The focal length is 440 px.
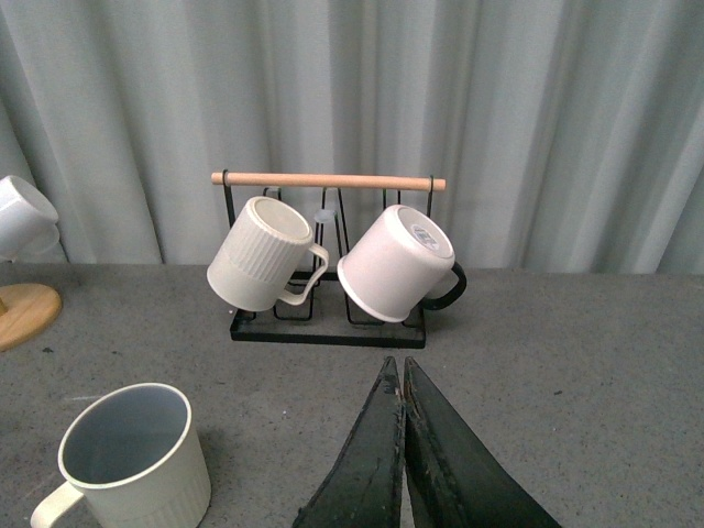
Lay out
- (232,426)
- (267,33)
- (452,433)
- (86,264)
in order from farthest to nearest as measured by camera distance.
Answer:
(86,264), (267,33), (232,426), (452,433)

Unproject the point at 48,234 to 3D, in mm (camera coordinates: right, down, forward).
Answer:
(-354, -40, 506)

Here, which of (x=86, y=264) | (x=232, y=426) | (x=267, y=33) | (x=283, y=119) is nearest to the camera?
(x=232, y=426)

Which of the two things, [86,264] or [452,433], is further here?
[86,264]

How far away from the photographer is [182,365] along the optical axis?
0.474m

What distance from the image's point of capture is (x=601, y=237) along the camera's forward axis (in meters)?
0.633

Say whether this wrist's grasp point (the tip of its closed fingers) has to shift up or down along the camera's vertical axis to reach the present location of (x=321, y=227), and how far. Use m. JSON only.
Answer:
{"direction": "up", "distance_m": 0.068}

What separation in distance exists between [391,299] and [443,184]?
0.133 m

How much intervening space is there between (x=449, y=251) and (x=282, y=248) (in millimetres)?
163

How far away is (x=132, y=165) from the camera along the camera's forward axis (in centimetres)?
57.8

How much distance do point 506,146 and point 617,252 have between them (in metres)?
0.257

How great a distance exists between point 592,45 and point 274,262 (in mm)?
457

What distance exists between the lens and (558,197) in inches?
24.76

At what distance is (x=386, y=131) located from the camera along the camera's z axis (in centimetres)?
58.5

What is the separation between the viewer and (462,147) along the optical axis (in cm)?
60.4

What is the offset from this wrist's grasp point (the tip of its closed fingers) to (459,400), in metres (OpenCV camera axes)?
(0.098, 0.109, 0.336)

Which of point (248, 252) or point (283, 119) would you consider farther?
point (283, 119)

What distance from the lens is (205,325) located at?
534 millimetres

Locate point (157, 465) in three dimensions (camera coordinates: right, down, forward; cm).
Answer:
(-11.9, 12.1, 26.6)

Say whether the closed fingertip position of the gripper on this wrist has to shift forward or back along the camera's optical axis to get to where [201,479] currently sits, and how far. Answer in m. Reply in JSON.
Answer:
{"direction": "forward", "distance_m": 0.223}

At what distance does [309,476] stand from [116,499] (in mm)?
152

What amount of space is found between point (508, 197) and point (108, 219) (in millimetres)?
556

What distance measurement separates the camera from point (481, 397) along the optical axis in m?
0.439

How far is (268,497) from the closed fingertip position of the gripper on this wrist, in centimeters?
30.5

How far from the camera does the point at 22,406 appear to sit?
42.6 cm

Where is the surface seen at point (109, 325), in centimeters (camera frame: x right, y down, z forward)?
(-29.7, 6.8, 53.2)

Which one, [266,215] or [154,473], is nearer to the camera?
[154,473]
